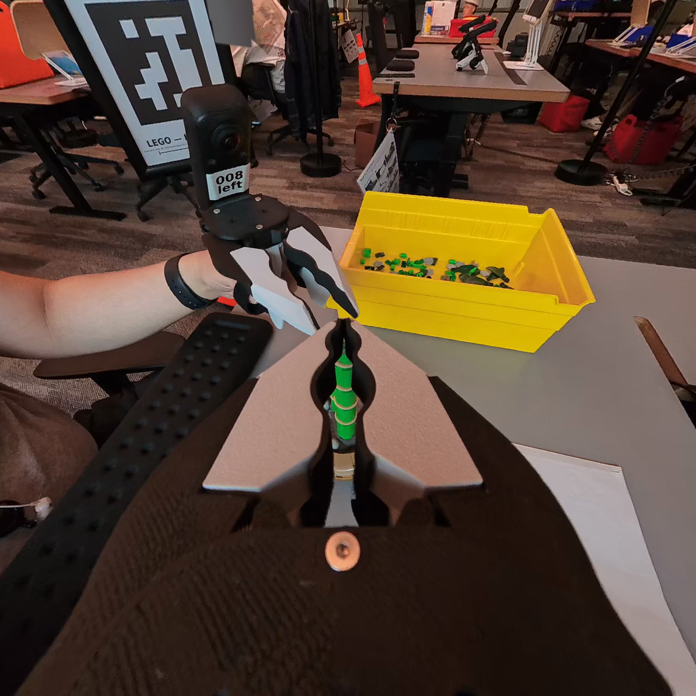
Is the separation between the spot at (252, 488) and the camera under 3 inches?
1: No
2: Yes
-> 2
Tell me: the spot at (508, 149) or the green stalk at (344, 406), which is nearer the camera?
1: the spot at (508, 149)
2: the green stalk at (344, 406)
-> 2
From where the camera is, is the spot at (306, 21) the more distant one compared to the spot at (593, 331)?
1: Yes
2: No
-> 1
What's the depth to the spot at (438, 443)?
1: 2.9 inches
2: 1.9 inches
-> 1
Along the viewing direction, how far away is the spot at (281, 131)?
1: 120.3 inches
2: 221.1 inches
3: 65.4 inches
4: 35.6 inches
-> 1
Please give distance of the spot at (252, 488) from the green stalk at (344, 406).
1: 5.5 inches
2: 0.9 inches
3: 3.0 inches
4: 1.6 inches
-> 1
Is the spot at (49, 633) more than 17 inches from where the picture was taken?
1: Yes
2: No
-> 2
